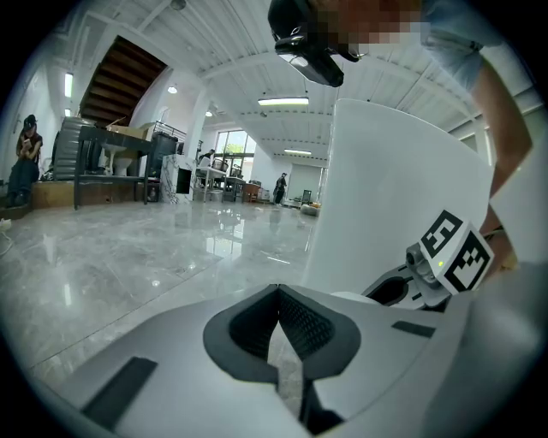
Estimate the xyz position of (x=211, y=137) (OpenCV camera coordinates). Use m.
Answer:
(-3.526, -4.561, 5.913)

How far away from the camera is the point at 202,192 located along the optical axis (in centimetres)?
285.4

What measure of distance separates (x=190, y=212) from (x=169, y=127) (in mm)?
9109

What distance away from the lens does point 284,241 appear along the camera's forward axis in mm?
940

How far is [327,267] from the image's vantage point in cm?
27.5

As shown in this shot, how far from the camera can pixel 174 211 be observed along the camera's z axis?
124.8 centimetres

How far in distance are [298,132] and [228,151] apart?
3.403 meters

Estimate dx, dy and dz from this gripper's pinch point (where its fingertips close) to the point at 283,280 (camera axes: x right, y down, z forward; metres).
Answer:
(0.019, 0.172, 0.355)

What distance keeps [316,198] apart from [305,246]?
15.549 ft

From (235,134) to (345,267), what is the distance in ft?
22.475

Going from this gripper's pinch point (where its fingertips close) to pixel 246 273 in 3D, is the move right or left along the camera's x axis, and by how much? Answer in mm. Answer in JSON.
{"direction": "left", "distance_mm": 124}

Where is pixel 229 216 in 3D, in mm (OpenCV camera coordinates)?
(-576, -48, 1512)

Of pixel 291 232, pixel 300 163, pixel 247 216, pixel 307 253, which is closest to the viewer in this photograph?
pixel 307 253

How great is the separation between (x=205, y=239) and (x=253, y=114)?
4394 millimetres

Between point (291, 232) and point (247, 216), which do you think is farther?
point (247, 216)

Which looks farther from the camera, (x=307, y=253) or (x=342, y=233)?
(x=307, y=253)

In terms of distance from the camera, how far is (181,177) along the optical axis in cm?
182.1

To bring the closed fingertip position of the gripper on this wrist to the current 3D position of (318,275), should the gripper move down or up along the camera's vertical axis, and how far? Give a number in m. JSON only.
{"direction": "down", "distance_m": 0.077}

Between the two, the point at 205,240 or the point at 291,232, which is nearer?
the point at 205,240

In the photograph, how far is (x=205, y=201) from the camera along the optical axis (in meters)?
2.871

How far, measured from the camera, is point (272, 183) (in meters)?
5.461

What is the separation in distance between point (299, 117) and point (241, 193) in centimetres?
314.2

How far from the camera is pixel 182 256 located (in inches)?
18.59

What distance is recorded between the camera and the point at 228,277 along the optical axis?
1.366ft

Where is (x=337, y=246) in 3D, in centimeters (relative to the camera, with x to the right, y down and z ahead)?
(13.2, 5.6, 26.3)

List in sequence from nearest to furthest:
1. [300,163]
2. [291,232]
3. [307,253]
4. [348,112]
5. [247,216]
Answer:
[348,112] → [307,253] → [291,232] → [247,216] → [300,163]

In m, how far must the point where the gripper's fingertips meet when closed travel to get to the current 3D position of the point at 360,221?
0.215
